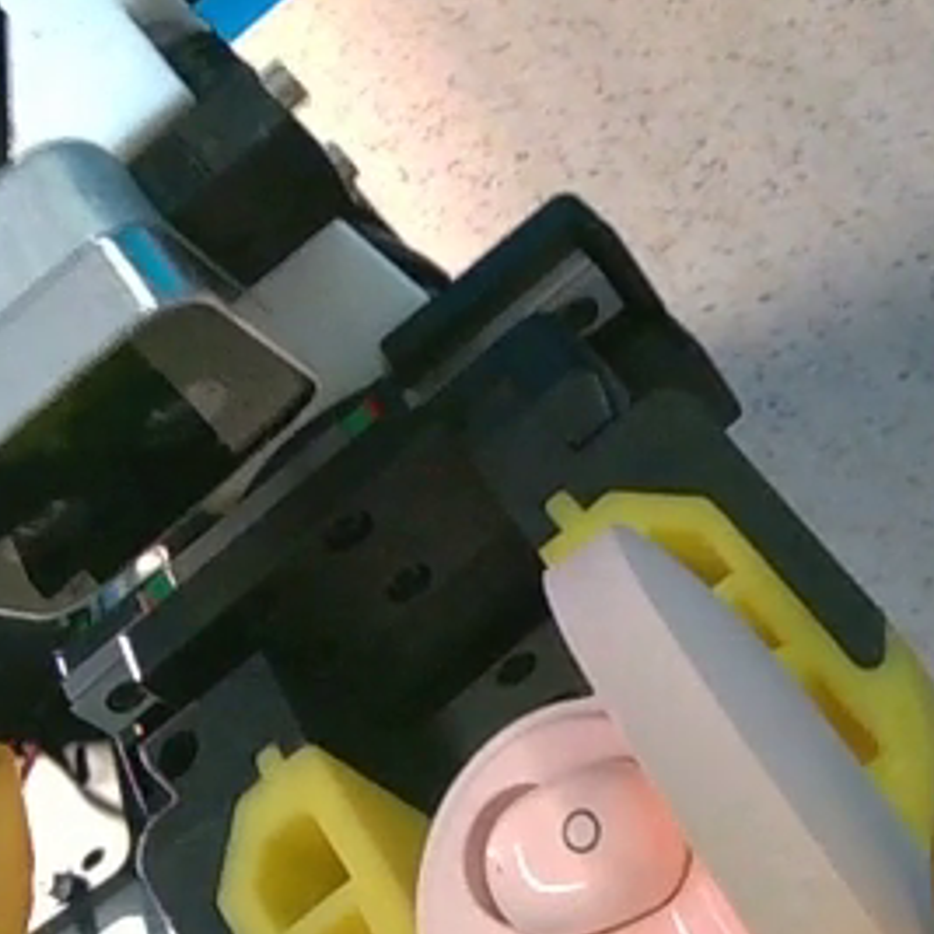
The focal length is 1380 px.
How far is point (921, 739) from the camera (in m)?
0.138
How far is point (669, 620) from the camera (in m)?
0.110
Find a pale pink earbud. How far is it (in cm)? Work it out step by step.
Position in the image: (589, 851)
Opposite edges: (546, 786), (618, 930)
Size in pixels = sqrt((618 - 546)^2 + (930 - 786)^2) = 161 px
Real size ≈ 1.5 cm
Distance = focal length * real size / size in pixels = 1380 * 1.5 / 161 = 12.9 cm
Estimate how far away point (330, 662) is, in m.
0.181
